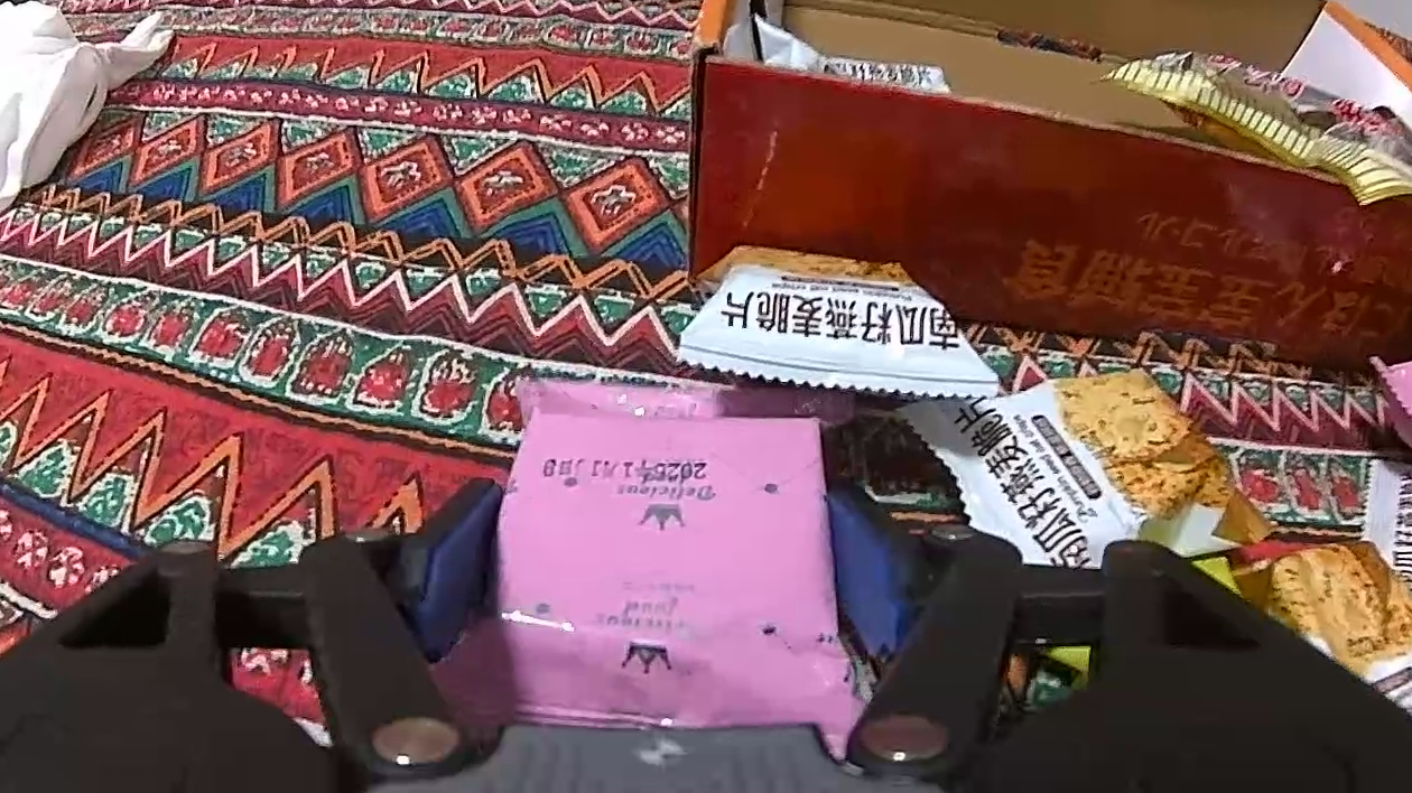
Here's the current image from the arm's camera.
- the white snack pouch at pixel (854, 334) size along longest axis: 5.7 centimetres
- the pink packet at pixel (661, 551) z-depth: 12.8 centimetres
- d(the pink packet at pixel (661, 551), the white snack pouch at pixel (854, 334)): 6.1 centimetres
- distance from camera to the white snack pouch at pixel (854, 334): 16.2 centimetres
